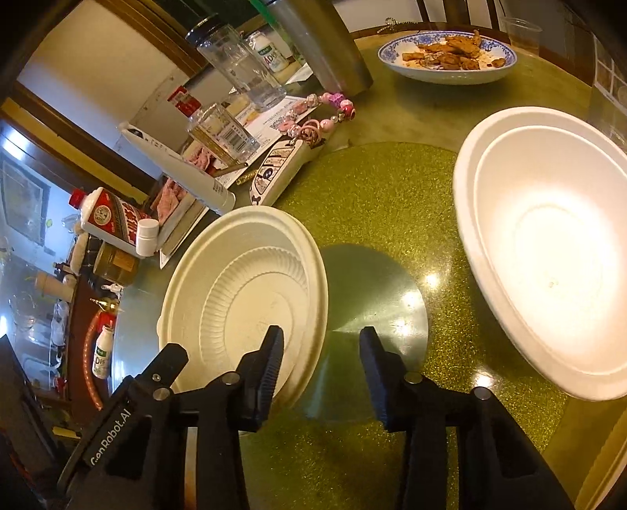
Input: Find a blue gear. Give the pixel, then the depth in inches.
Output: no blue gear visible
